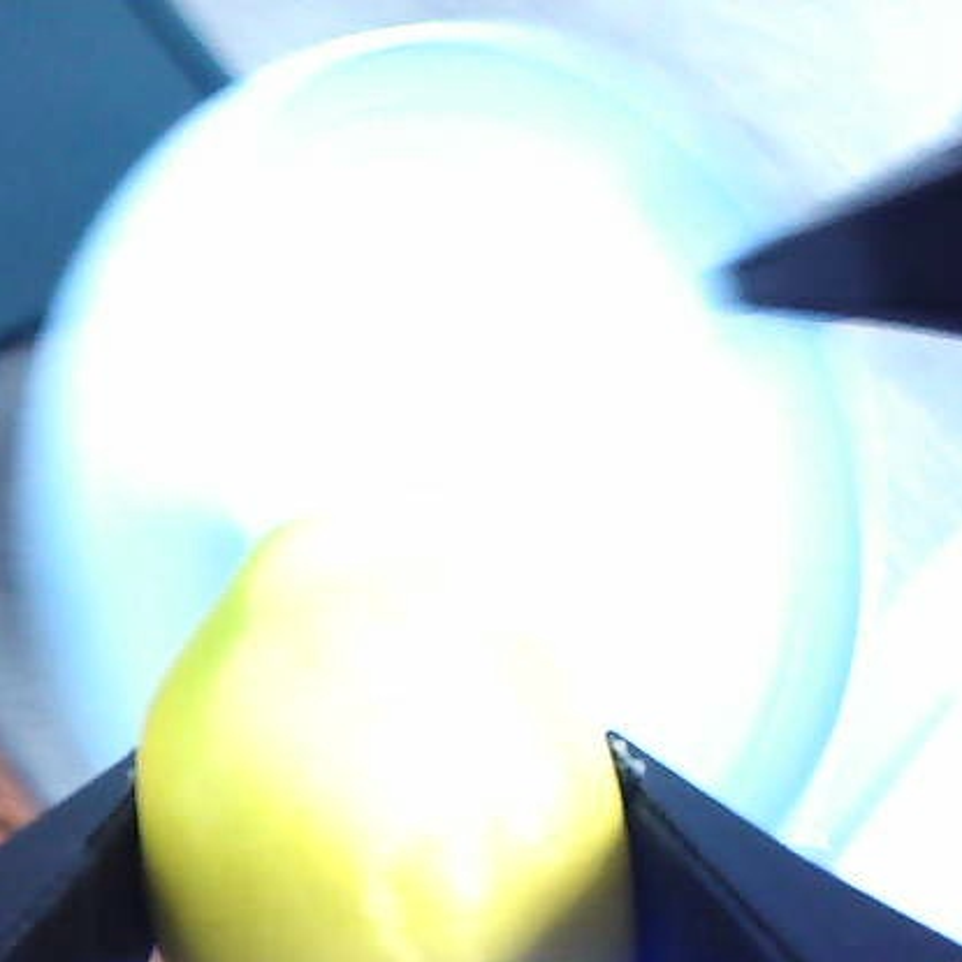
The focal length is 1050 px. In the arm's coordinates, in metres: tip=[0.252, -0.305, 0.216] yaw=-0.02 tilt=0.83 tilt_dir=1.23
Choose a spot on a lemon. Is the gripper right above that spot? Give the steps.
Lemon: at (381, 833)
Spot straight below the gripper: (385, 770)
Error right in the picture: about -0.013 m
Error up in the picture: about -0.014 m
Picture right, in the arm's axes = (cos(yaw), sin(yaw)) = (cos(-0.02), sin(-0.02)) = (1.000, -0.020)
Picture up, in the arm's axes = (-sin(yaw), cos(yaw)) = (0.020, 1.000)
Move = error right * picture right + error up * picture up = -0.013 * (1.000, -0.020) + (-0.014) * (0.020, 1.000) = (-0.013, -0.014) m
Target = tip + move = (0.252, -0.305) + (-0.013, -0.014) = (0.239, -0.319) m
Length of the move = sqrt((-0.013)^2 + (-0.014)^2) = 0.019 m
Lined up (within 0.02 m)? 0.019 < 0.02, so yes
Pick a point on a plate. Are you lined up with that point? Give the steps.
Plate: at (441, 374)
Spot straight below the gripper: (385, 770)
Error right in the picture: about 0.032 m
Error up in the picture: about 0.101 m
Picture right, in the arm's axes = (cos(yaw), sin(yaw)) = (cos(-0.02), sin(-0.02)) = (1.000, -0.020)
Picture up, in the arm's axes = (-sin(yaw), cos(yaw)) = (0.020, 1.000)
Move = error right * picture right + error up * picture up = 0.032 * (1.000, -0.020) + 0.101 * (0.020, 1.000) = (0.034, 0.100) m
Target = tip + move = (0.252, -0.305) + (0.034, 0.100) = (0.286, -0.205) m
Length of the move = sqrt(0.034^2 + 0.100^2) = 0.106 m
Lined up (within 0.02 m)? 0.106 >= 0.02, so no
